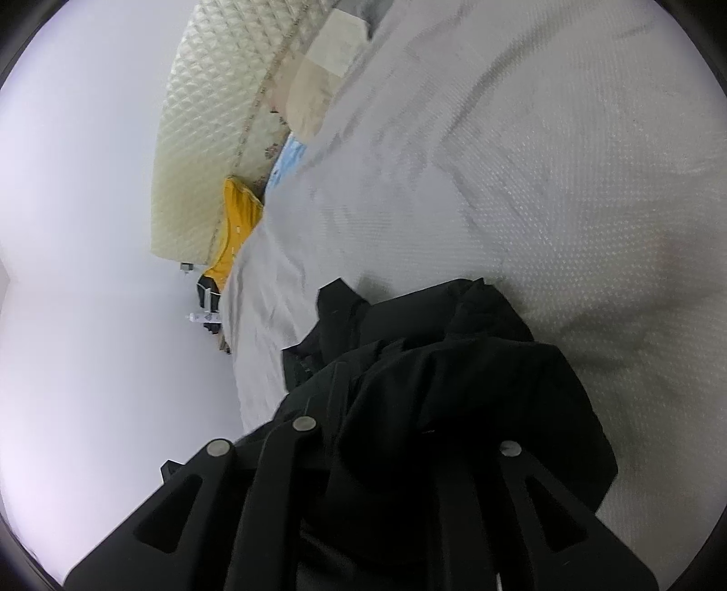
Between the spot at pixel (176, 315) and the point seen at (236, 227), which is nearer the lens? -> The point seen at (236, 227)
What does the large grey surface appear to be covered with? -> Fabric
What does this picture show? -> A wide-angle view shows a dark gripper over a crumpled black cloth item on a grey fabric-covered surface, with a white wall, a cream quilted item and something yellow-orange in the background.
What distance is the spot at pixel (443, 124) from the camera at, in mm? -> 270 millimetres
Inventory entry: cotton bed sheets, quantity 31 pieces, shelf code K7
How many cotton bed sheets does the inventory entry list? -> 31 pieces
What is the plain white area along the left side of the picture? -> A wall
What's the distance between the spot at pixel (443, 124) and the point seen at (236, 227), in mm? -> 923 millimetres
